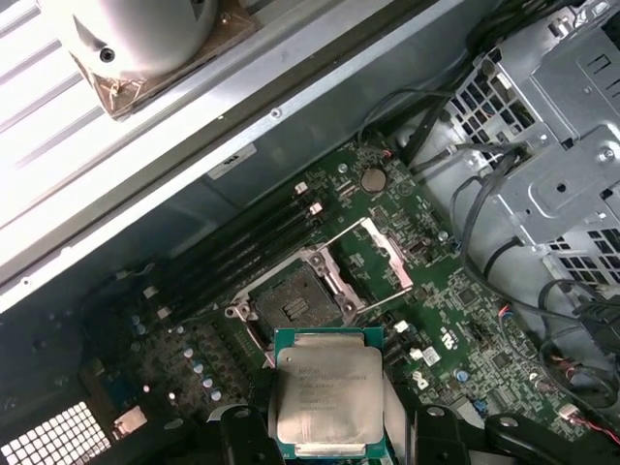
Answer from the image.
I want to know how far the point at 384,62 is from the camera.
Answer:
I'd say 0.220 m.
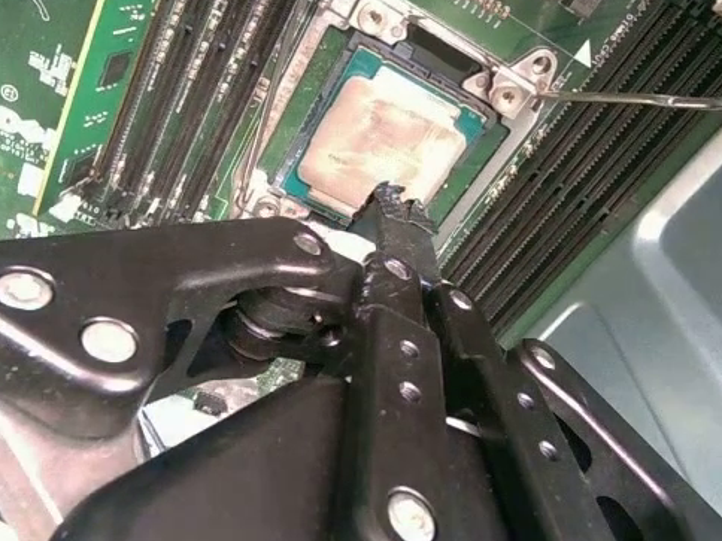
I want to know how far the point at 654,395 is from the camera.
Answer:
I'd say 0.173 m.
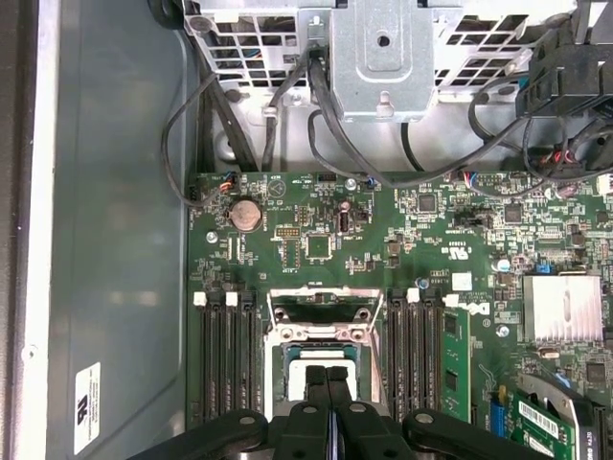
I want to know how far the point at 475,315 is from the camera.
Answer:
I'd say 0.253 m.
